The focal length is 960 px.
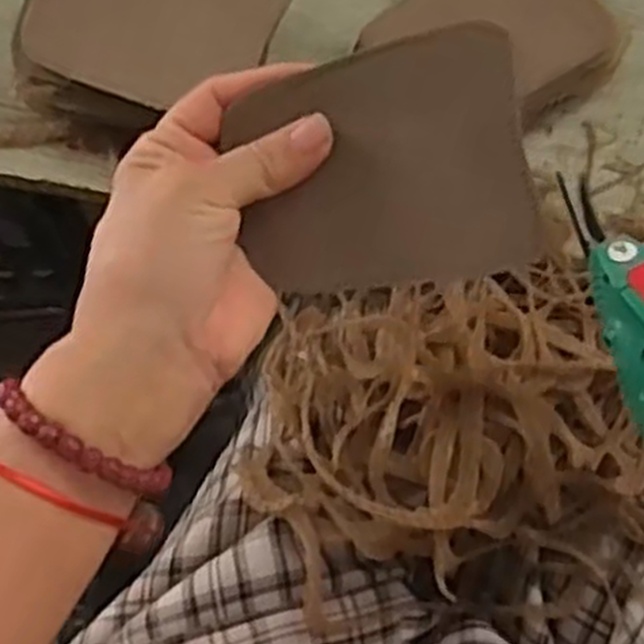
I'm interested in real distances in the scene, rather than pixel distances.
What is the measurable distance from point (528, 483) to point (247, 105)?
0.20 meters

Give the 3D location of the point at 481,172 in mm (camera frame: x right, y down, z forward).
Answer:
(57, -53, 334)

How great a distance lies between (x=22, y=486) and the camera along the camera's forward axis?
0.32 meters

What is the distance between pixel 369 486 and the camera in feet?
1.42

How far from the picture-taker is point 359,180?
0.35 m

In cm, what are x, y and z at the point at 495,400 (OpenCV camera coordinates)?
(7.9, 3.6, 42.9)

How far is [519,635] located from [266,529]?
0.440 feet

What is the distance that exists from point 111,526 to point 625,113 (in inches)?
13.02

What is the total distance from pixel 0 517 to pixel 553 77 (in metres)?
0.32

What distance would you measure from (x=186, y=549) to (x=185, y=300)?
0.16m

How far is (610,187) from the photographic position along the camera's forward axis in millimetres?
479

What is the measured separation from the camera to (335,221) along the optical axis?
1.183 ft

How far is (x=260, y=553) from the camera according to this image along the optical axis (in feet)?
1.42

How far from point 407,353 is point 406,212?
8.8cm

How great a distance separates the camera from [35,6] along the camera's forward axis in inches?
19.03

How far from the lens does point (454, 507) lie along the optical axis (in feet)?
1.34

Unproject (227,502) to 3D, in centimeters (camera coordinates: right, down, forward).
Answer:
(-4.2, 8.3, 45.5)

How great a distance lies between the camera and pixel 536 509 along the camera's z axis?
425 mm
